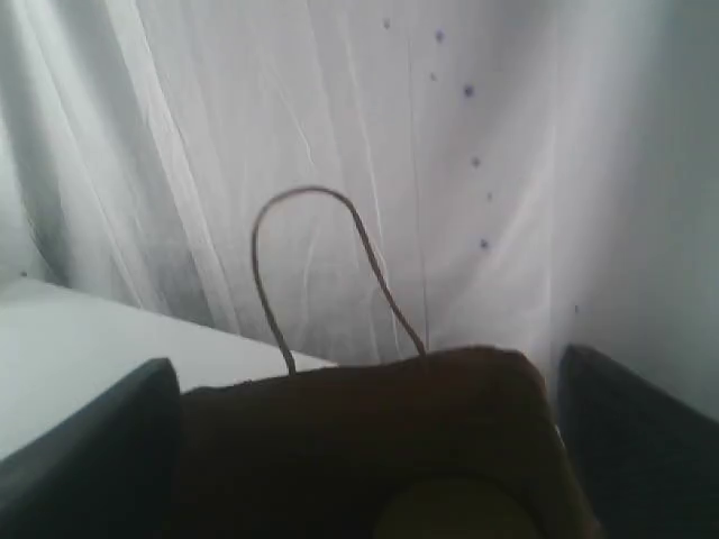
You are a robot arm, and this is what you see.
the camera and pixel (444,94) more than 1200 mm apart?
no
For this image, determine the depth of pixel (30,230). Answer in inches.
48.9 in
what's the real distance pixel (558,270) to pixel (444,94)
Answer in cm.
21.6 cm
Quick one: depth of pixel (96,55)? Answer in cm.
82.8 cm
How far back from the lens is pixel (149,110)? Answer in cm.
82.6 cm
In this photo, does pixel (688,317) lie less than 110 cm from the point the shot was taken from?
yes
